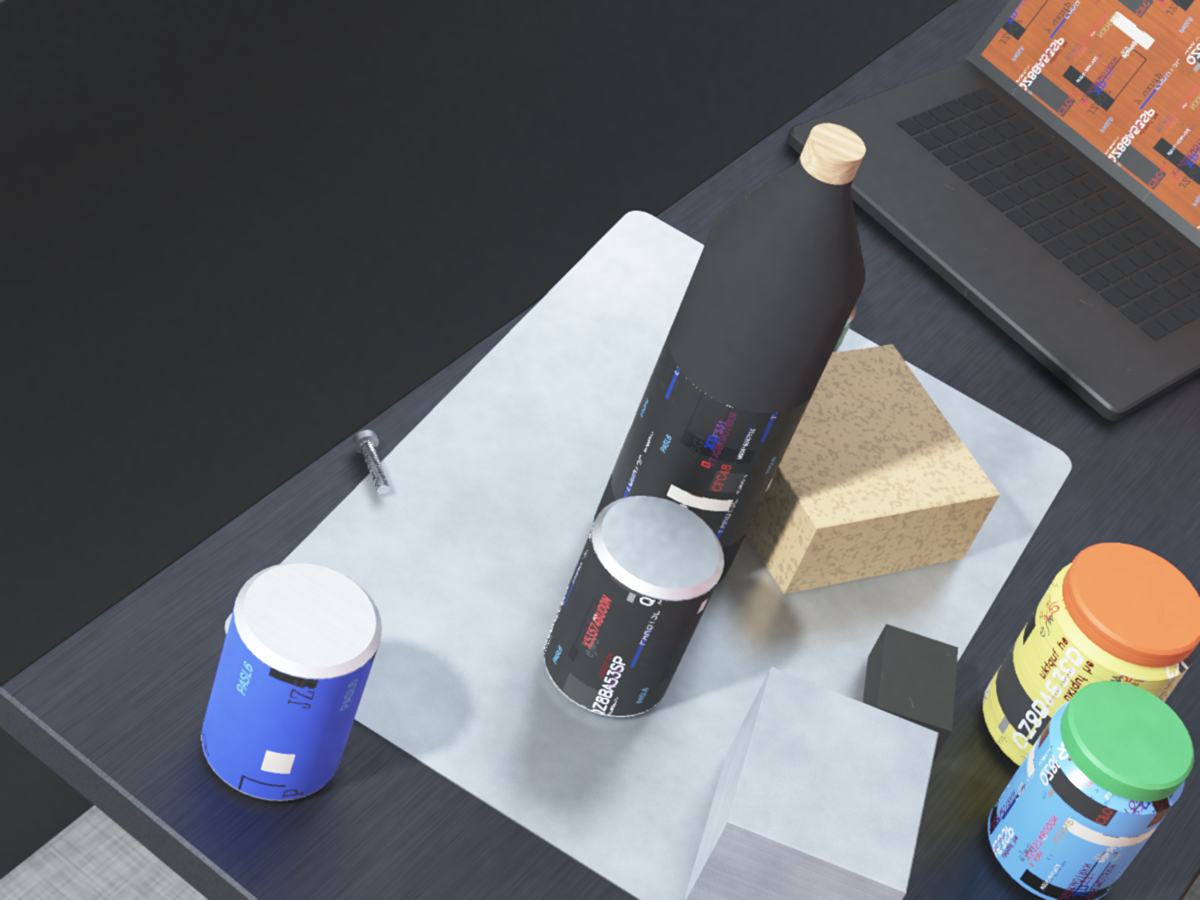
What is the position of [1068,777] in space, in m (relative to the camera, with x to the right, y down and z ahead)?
(0.249, 0.174, 1.262)

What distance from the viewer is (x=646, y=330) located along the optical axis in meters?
1.56

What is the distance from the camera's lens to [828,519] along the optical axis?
54.93 inches

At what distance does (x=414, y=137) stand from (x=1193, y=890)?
1.17 metres

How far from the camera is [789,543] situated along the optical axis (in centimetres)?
141.6

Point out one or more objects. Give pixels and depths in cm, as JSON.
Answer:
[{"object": "bolt", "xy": [367, 448], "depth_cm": 140.3}, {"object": "bottle", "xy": [749, 343], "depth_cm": 126.6}]

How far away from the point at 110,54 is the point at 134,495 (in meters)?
0.48

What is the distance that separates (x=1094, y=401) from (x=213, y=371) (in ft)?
2.12

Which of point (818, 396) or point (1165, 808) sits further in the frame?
point (818, 396)

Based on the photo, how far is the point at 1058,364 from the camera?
64.87 inches

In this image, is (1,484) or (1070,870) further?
(1,484)

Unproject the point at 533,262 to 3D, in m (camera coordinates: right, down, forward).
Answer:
(-0.062, -0.175, 2.207)

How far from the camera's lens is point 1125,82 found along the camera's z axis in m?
1.83

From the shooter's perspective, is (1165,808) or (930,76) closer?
(1165,808)

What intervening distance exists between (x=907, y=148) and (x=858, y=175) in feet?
0.21

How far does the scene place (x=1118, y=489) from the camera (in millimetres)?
1588

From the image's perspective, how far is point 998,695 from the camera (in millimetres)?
1383

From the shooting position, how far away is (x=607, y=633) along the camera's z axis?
1277mm
